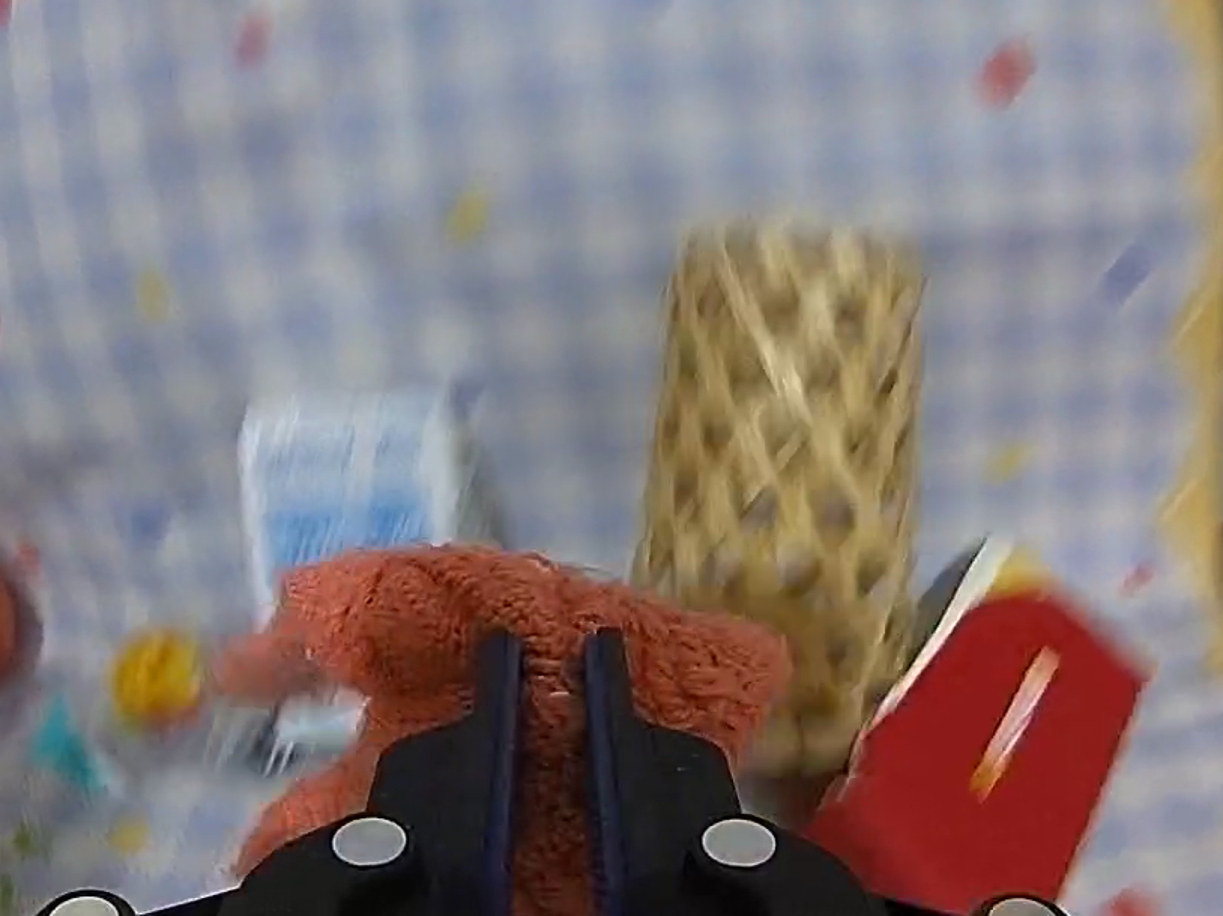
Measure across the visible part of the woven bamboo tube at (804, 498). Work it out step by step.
Real size ≈ 7.5 cm
Edges: (645, 492), (915, 503)
Size in pixels = √((915 - 645)² + (503 - 492)²) = 270 px
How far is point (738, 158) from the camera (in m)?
0.279
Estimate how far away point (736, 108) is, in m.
0.274
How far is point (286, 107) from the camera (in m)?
0.278
